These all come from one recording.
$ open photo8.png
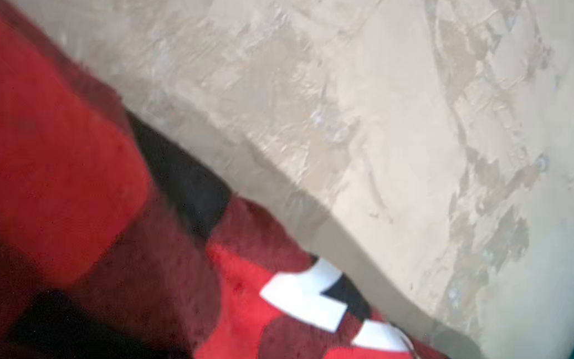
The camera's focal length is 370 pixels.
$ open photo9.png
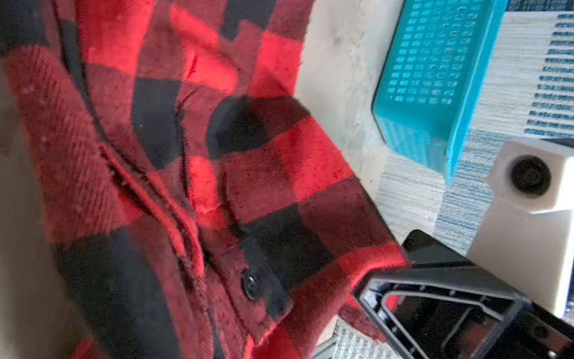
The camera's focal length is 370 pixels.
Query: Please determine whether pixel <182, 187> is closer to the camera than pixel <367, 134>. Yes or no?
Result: Yes
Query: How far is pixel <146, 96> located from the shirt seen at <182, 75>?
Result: 0.024 metres
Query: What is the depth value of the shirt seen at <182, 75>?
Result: 0.161 metres
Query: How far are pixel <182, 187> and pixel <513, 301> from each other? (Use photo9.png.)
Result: 0.178 metres
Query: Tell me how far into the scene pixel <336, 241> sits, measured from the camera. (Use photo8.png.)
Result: 0.174 metres
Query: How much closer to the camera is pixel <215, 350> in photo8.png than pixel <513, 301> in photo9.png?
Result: 0.119 metres
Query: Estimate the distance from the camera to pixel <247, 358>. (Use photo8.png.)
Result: 0.130 metres
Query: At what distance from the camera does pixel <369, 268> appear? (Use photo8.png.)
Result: 0.198 metres
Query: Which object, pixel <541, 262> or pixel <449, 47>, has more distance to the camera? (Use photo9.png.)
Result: Pixel <449, 47>
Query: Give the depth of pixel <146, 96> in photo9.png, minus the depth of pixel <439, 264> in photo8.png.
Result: -0.102 metres
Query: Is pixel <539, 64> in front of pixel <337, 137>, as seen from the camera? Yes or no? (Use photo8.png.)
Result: No
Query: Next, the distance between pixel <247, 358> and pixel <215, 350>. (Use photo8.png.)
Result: 0.019 metres
